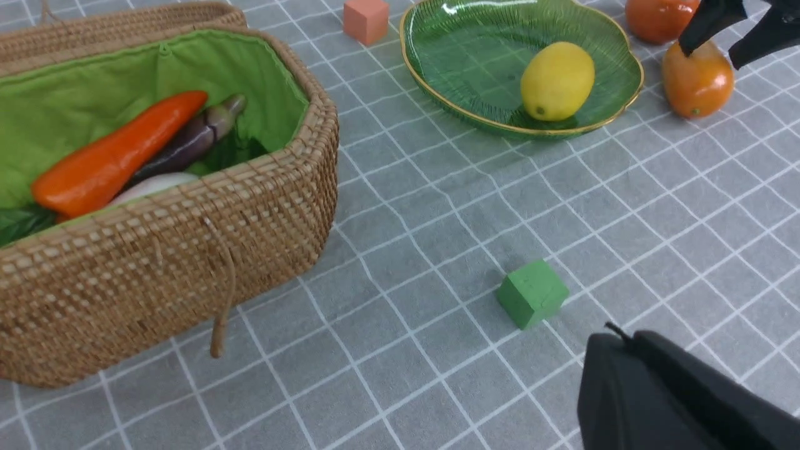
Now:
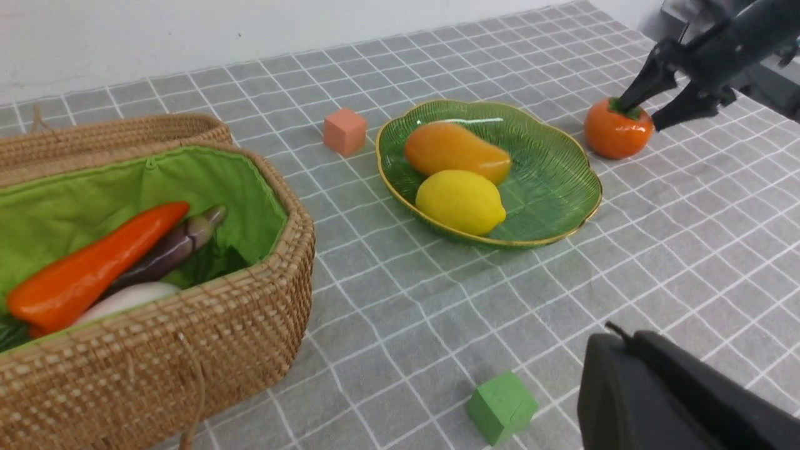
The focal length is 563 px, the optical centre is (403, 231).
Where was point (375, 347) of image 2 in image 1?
[404, 238]
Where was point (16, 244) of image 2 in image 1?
[36, 135]
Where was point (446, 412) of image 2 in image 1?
[476, 299]
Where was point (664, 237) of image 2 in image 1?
[707, 125]
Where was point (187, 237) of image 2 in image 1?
[208, 127]
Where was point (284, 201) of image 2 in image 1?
[304, 85]
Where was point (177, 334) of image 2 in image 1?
[203, 218]
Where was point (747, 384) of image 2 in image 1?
[785, 275]
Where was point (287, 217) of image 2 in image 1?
[309, 102]
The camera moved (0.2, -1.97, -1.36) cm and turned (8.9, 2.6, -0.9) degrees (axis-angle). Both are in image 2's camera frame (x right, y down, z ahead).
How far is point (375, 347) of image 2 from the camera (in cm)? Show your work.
In image 1: (404, 238)
Lens distortion: small
Corrected for the turn = (404, 238) rotated by (-8.9, -2.6, 0.9) degrees = (377, 326)
Parallax in y = 326 - 347 = -21 px
Pixels from centre = 326 - 231 = 95 px
Depth = (focal length · move down - pixels from centre · move ahead) / parallax = (563 · (-1.97) - 95 · (-1.36)) / (-21) = (-1109.11 - (-129.2)) / (-21) = -979.91 / (-21) = 46.7 cm
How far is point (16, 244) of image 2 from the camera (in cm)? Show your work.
In image 1: (36, 135)
Lens distortion: small
Corrected for the turn = (36, 135) rotated by (-8.9, -2.6, 0.9) degrees = (5, 216)
Parallax in y = 216 - 244 = -28 px
Pixels from centre = 216 - 231 = -15 px
Depth = (focal length · move down - pixels from centre · move ahead) / parallax = (563 · (-1.97) - (-15) · (-1.36)) / (-28) = (-1109.11 - 20.4) / (-28) = -1129.51 / (-28) = 40.3 cm
